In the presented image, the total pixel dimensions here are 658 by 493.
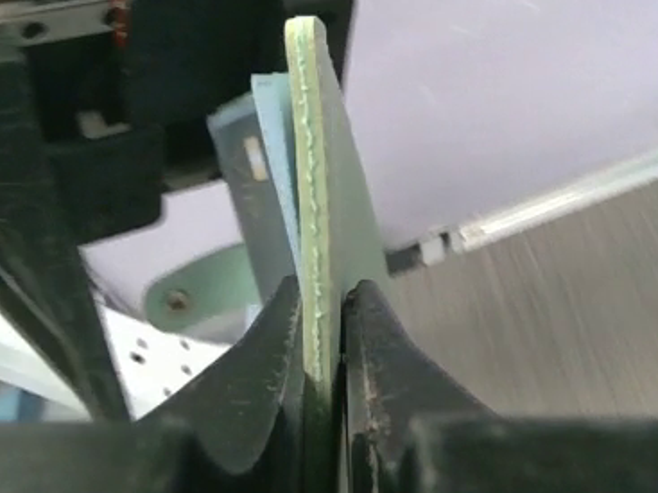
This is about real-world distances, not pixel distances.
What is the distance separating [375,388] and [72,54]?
137 millimetres

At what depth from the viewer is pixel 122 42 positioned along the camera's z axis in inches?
7.60

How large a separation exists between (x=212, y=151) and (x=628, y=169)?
553mm

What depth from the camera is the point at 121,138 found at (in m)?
0.215

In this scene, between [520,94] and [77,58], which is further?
[520,94]

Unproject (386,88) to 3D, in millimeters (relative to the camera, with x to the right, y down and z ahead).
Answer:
(52, -141, 687)

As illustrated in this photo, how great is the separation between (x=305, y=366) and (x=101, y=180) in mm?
139

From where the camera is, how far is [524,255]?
0.659 metres

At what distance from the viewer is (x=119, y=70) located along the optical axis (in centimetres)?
20.1

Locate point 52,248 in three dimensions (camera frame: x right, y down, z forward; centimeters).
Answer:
(-6.9, 0.0, 19.5)

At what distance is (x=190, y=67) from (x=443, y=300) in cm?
48.8

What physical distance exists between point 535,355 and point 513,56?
265 millimetres

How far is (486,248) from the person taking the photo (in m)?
0.686

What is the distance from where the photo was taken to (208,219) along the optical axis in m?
0.790

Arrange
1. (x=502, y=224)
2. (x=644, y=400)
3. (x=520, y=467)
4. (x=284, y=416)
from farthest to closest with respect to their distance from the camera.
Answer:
(x=502, y=224) → (x=644, y=400) → (x=284, y=416) → (x=520, y=467)

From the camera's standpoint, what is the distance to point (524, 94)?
27.52 inches

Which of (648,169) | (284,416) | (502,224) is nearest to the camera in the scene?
(284,416)

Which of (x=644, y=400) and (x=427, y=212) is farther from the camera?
(x=427, y=212)

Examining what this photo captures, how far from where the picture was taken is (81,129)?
0.686 ft

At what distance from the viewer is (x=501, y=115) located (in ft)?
2.345

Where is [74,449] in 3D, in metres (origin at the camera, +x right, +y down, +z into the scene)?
(-0.011, 0.009, 0.034)

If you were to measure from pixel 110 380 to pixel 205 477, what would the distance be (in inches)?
7.09

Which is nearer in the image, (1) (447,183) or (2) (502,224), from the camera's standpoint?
(2) (502,224)
